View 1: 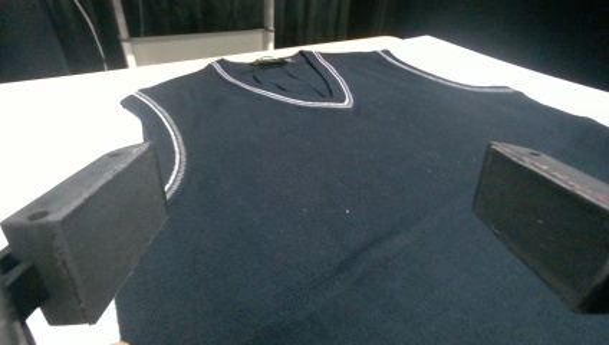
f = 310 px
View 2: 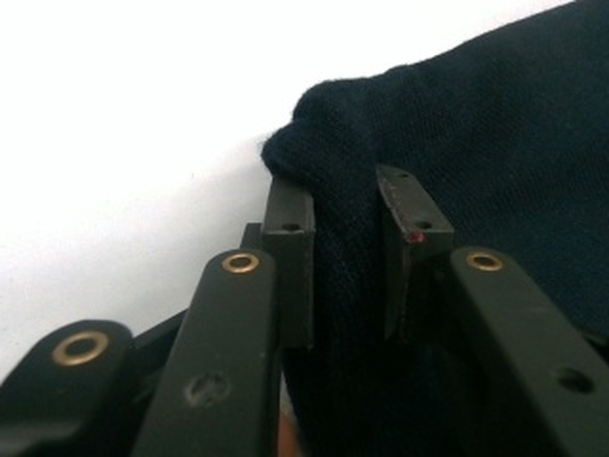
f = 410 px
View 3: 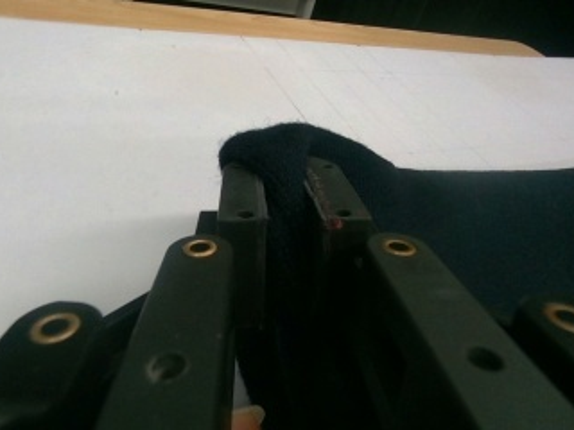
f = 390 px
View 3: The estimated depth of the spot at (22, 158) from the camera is 16.0 cm.
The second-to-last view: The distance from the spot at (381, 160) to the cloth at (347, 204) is 3.1 cm.
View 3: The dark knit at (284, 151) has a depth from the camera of 10.2 cm.
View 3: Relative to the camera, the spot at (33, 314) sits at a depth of 6.0 cm.
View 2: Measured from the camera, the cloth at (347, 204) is 9.3 cm away.
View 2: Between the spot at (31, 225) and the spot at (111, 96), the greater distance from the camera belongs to the spot at (111, 96).
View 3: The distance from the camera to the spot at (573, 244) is 22.6 cm.
